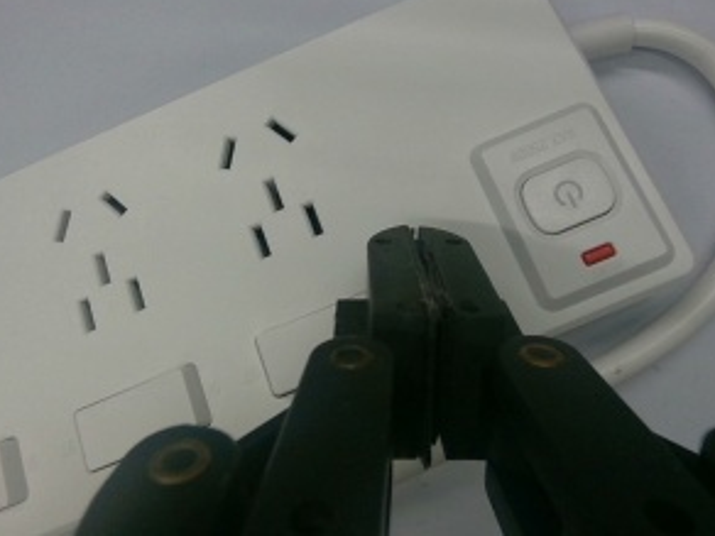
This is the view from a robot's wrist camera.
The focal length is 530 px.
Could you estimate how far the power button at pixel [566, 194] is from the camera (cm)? 11.0 cm.
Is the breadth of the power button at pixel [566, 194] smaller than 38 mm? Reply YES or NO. YES.
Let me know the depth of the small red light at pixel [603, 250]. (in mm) 107 mm.
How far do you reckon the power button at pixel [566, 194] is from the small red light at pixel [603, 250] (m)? 0.014 m.
